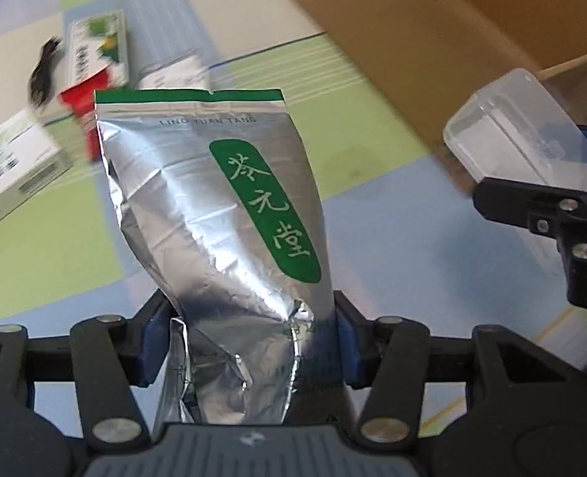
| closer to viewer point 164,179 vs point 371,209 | point 164,179 |
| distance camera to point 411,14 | 0.299 metres |
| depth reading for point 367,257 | 0.318 metres |
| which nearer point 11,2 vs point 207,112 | point 207,112 |
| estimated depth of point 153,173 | 0.133 metres |
